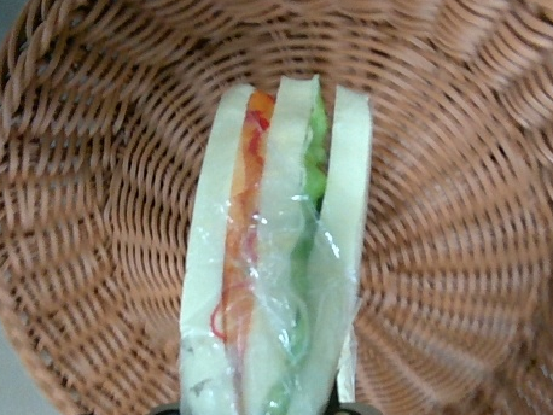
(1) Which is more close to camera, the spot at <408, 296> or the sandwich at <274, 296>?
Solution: sandwich at <274, 296>
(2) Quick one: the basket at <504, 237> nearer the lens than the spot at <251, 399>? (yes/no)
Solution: no
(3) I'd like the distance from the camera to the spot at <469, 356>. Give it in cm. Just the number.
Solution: 21.9
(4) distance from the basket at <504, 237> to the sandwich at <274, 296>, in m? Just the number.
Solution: 0.125
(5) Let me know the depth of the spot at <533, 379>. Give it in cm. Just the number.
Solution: 20.2
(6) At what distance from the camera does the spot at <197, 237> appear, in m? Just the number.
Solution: 0.125
